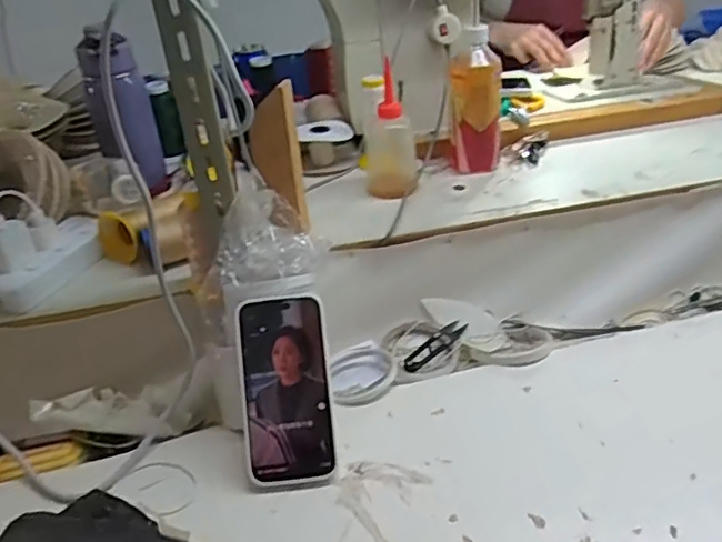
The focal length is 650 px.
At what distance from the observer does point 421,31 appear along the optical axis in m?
0.892

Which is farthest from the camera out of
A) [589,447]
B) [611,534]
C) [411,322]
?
[411,322]

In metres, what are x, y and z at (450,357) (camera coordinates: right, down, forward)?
(0.102, 0.098, 0.744)

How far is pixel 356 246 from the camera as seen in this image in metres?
0.756

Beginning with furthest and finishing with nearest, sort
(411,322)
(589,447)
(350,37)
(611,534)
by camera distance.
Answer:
(350,37) > (411,322) > (589,447) > (611,534)

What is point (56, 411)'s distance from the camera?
670 millimetres

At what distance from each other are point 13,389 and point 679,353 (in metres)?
0.697

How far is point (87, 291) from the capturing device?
2.353 feet

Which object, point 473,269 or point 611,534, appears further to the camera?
point 473,269

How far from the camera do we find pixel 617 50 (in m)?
1.029

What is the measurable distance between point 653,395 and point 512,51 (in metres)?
0.813

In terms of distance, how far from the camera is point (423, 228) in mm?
767

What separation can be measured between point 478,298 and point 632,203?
0.718ft

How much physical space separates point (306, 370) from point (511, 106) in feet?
2.074

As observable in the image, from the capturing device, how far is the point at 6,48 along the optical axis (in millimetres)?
2160

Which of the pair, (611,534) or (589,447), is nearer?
(611,534)

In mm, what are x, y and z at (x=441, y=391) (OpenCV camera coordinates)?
(83, 124, 674)

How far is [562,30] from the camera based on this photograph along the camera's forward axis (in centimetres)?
125.8

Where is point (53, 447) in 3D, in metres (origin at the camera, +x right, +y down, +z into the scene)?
(-0.314, 0.180, 0.669)

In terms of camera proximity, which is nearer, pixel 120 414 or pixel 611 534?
pixel 611 534

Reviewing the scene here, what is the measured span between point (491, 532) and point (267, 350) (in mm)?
247

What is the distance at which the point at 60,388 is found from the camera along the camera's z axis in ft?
2.286

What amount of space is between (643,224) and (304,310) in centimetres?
45.5
